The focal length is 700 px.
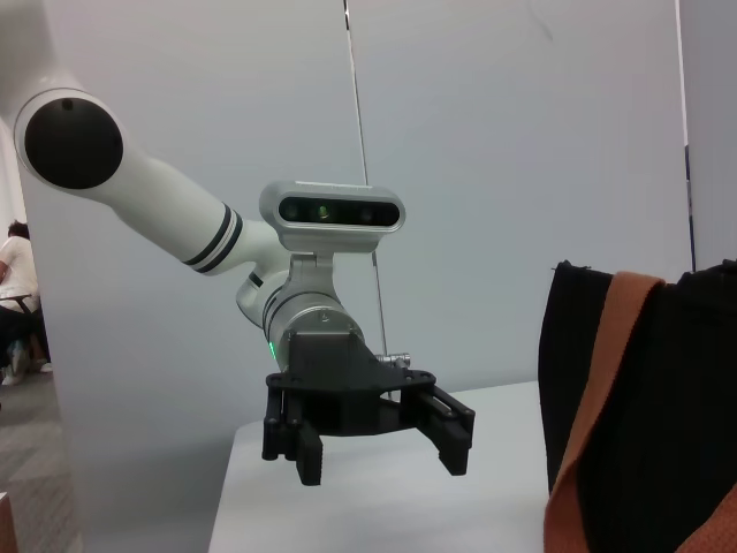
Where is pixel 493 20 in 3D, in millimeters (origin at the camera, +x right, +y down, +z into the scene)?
(142, -312, 850)

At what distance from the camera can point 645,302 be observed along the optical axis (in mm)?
320

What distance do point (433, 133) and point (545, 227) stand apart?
188mm

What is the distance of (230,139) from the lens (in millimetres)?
828

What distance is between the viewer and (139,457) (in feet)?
2.840

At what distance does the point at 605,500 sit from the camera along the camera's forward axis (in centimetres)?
34.0

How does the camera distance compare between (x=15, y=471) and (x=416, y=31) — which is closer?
(x=416, y=31)

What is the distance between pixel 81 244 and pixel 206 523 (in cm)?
37.8

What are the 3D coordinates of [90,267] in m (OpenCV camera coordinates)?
(-0.337, -0.012, 0.828)

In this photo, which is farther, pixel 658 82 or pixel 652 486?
pixel 658 82

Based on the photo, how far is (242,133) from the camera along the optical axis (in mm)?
829

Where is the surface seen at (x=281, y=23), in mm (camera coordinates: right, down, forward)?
(-111, -297, 820)

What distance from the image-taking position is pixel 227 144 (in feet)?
2.718

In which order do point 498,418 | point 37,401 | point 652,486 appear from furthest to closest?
1. point 37,401
2. point 498,418
3. point 652,486

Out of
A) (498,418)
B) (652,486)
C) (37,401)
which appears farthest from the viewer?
(37,401)

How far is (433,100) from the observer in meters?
0.852

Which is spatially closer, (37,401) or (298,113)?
(298,113)

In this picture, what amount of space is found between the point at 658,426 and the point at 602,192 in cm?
62.9

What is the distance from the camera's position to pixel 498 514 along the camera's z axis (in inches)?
23.33

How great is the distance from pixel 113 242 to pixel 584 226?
0.582 meters

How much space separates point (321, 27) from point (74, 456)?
59.6cm

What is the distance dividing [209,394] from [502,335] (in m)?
0.379

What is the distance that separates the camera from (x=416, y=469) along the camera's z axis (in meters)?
0.694
